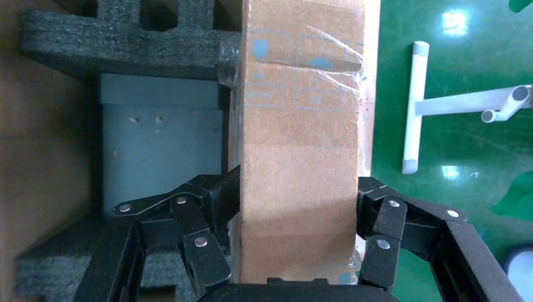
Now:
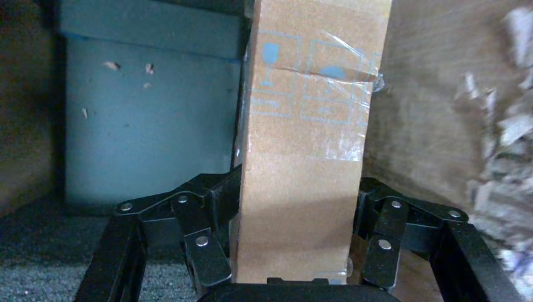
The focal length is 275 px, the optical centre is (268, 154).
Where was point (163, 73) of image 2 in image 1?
[168, 122]
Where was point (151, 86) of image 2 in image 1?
[160, 131]
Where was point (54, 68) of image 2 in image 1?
[94, 125]
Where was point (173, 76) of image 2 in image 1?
[175, 123]
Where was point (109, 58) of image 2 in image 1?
[131, 115]
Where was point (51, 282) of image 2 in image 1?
hidden
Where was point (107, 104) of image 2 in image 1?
[130, 146]
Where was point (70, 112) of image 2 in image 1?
[105, 154]
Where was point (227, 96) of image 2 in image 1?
[214, 134]
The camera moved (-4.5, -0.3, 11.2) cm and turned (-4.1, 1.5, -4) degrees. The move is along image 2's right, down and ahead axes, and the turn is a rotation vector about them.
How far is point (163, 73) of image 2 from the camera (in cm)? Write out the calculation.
Match in image 1: (168, 122)
Lens distortion: small
Corrected for the turn = (168, 122) rotated by (4.1, -1.5, 4) degrees = (162, 94)
Shift in y = 94 - 73 = 21 px
Pixels from centre = 94 - 154 = -60 px
Depth = (focal length * move down - pixels from centre * move ahead) / shift = (275 * (-0.3) - (-60) * 11.2) / 21 = (-82.5 - (-672)) / 21 = 589.5 / 21 = 28.1 cm
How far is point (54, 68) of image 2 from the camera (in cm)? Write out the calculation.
Match in image 1: (94, 125)
Lens distortion: small
Corrected for the turn = (94, 125) rotated by (4.1, -1.5, 4) degrees = (85, 92)
Shift in x = 85 - 54 = 31 px
Pixels from centre = 85 - 268 = -183 px
Depth = (focal length * move right - pixels from centre * move ahead) / shift = (275 * (-4.5) - (-183) * 11.2) / 31 = (-1237.5 - (-2049.6)) / 31 = 812.1 / 31 = 26.2 cm
